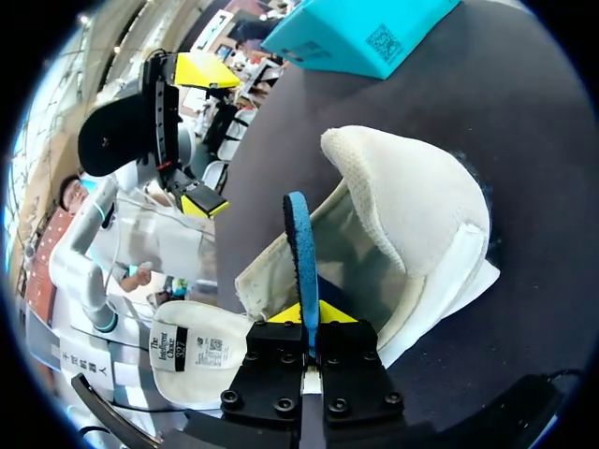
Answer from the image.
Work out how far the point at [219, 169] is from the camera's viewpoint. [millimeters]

1511 mm.

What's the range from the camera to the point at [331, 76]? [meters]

0.291 m.

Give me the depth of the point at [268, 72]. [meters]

1.609 m.

